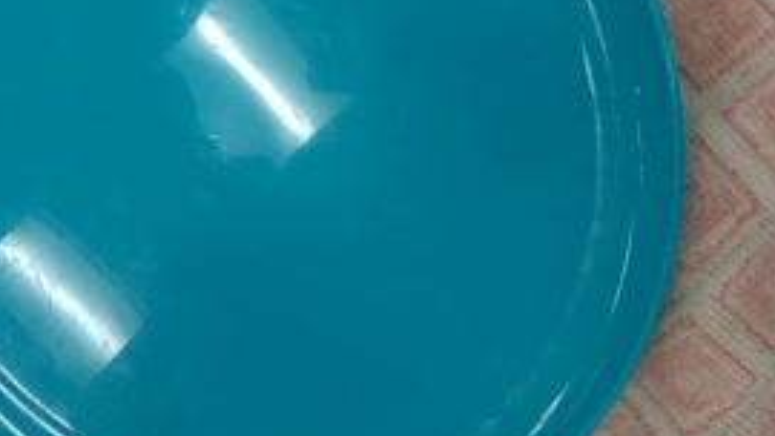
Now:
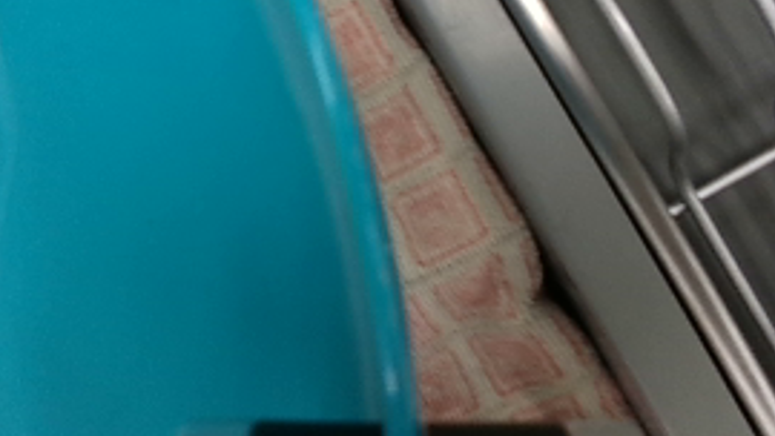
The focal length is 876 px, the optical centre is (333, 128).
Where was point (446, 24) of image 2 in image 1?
out of view
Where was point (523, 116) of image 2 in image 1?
out of view
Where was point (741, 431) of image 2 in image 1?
out of view
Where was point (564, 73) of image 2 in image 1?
out of view
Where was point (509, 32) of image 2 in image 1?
out of view
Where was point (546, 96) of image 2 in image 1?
out of view
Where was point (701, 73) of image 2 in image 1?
out of view
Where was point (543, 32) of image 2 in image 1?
out of view
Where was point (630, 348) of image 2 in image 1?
out of view
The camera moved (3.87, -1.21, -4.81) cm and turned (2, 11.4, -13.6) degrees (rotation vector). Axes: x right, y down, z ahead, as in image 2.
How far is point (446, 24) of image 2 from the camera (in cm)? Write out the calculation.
Match in image 1: out of view, so can't triangulate
Estimated depth ≈ 17.8 cm
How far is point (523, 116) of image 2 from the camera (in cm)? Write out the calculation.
Match in image 1: out of view, so can't triangulate
Estimated depth ≈ 17.7 cm
